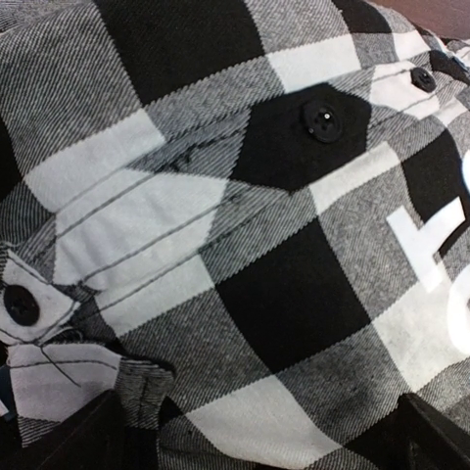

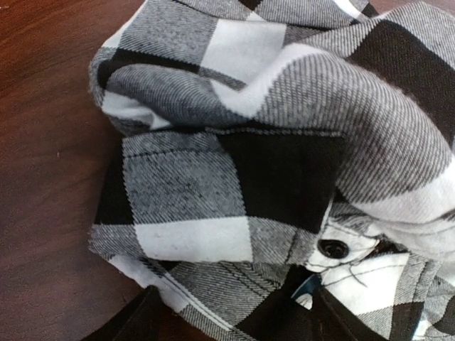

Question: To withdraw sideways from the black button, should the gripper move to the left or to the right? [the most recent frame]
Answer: Left

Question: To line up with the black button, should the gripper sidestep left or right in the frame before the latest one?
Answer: Left

